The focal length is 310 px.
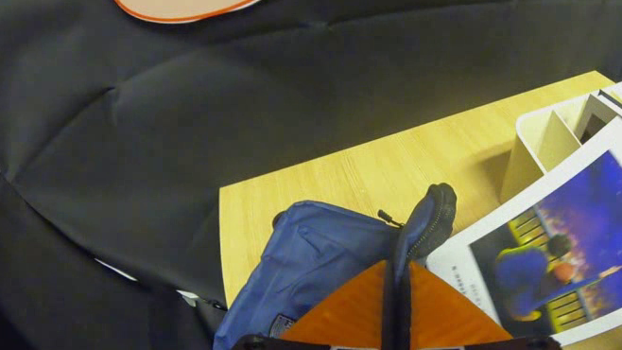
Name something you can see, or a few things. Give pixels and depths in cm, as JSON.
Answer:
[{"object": "light wooden table", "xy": [352, 172], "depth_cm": 60.6}]

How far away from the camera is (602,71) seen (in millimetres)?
553

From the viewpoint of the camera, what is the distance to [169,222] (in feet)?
1.993

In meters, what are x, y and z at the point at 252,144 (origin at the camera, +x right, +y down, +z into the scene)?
(-0.114, -0.064, 0.574)

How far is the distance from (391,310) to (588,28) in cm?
81.7

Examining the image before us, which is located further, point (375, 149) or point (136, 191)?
point (375, 149)

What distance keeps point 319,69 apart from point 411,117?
0.835ft

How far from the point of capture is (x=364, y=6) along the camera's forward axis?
35.4cm

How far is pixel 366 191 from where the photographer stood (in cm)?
56.8

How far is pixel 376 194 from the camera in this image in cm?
55.8

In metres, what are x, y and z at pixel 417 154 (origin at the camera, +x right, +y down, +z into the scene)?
(0.215, -0.045, 0.585)

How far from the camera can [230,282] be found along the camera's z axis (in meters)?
0.515

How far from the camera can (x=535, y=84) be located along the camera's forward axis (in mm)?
571

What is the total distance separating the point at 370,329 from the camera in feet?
0.289

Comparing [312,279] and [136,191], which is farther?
[136,191]

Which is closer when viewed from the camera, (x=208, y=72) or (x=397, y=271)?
(x=397, y=271)

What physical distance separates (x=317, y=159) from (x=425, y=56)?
12.99 inches

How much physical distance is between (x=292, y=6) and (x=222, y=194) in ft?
1.533
